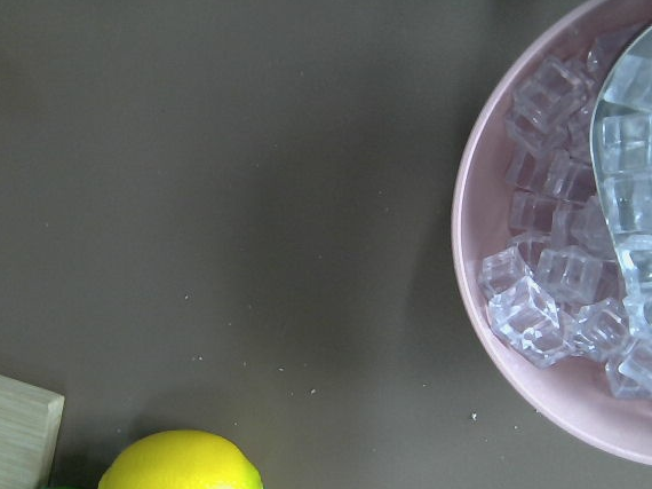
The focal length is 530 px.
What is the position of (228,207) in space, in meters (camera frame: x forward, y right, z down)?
(0.331, -0.061, -0.023)

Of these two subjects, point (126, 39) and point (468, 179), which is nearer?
point (468, 179)

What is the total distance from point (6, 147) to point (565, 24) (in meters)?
0.33

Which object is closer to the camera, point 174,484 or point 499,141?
point 499,141

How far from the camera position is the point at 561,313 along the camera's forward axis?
255mm

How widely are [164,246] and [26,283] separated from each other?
97mm

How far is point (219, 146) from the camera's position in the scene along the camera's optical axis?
1.075 feet

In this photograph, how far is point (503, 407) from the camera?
32.2 centimetres

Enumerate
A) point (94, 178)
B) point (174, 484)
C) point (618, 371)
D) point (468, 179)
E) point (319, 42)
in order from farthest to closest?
1. point (94, 178)
2. point (319, 42)
3. point (174, 484)
4. point (618, 371)
5. point (468, 179)

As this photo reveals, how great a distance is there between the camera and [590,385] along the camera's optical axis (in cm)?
26.3

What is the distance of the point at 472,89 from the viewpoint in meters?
0.31

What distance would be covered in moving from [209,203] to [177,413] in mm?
138

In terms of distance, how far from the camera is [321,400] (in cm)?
33.5

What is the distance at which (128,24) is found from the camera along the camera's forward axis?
0.33 meters

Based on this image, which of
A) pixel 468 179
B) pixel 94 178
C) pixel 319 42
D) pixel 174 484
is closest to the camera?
pixel 468 179

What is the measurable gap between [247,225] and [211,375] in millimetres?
100

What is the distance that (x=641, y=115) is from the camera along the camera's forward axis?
0.21 metres

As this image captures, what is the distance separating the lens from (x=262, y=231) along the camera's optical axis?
33.0 cm

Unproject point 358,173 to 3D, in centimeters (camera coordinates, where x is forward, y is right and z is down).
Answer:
(31.9, 2.0, -4.3)

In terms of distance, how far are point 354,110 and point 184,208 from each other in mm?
121

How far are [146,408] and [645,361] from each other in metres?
0.29

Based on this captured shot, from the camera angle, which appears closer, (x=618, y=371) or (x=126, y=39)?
(x=618, y=371)

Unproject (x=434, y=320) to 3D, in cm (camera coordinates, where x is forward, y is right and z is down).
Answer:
(32.2, 6.6, 4.6)
